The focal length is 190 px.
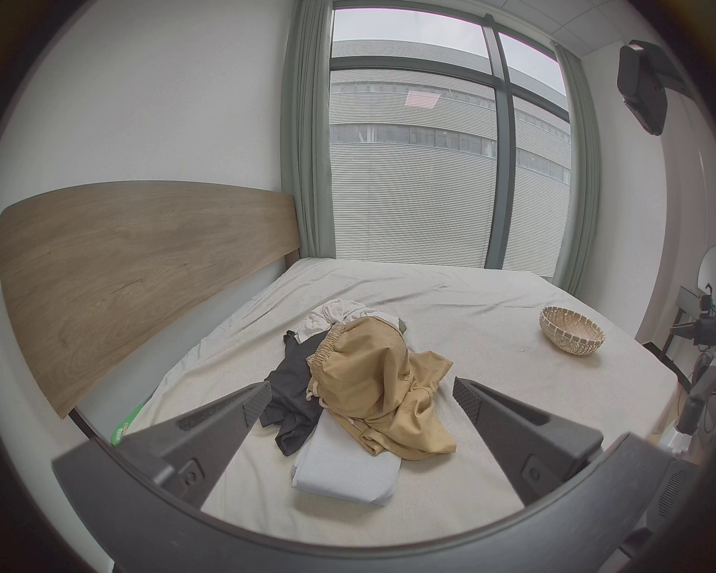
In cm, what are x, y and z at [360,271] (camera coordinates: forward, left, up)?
(116.1, -2.3, 9.1)

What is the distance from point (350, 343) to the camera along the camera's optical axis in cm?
33.8

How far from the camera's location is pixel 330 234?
1.387 meters

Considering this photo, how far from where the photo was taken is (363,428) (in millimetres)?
289

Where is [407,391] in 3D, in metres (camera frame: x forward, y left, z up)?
(0.354, -0.104, -0.213)

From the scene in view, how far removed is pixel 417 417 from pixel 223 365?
0.471 meters

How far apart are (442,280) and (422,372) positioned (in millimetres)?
792

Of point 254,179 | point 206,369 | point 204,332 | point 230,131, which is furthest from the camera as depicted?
point 254,179

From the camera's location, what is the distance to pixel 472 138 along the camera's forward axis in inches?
45.09

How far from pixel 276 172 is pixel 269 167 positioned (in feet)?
0.340

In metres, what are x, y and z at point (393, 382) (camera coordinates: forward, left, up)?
(0.291, -0.059, -0.156)

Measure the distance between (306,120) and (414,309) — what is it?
1.372 metres

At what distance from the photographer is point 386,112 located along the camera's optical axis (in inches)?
44.77

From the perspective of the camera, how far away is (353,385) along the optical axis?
29.3 cm

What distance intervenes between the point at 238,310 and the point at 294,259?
771mm

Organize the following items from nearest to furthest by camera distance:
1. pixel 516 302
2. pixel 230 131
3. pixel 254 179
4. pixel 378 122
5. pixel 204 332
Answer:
pixel 204 332 → pixel 230 131 → pixel 516 302 → pixel 254 179 → pixel 378 122

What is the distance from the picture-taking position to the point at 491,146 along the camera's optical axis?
1.149m

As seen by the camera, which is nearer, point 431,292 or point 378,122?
point 431,292

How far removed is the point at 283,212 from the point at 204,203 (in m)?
0.642

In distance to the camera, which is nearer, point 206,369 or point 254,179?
point 206,369

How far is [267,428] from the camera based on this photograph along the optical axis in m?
0.280

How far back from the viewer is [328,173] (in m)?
1.209

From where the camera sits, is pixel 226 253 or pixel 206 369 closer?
pixel 206 369
